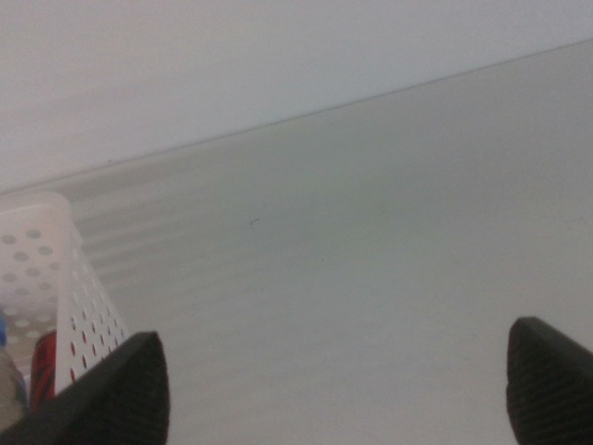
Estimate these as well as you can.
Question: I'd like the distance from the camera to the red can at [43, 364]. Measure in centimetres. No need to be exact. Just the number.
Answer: 36

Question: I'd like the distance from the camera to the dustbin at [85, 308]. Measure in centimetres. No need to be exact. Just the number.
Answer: 33

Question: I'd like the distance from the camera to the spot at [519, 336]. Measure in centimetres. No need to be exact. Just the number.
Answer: 11

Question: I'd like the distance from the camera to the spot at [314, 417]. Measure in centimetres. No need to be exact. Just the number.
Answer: 38

